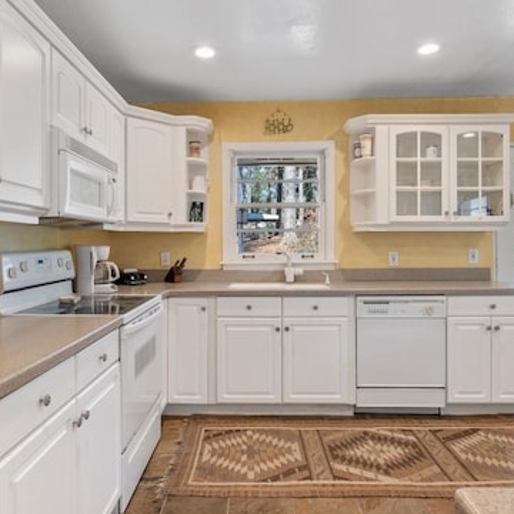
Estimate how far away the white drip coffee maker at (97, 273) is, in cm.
300.6
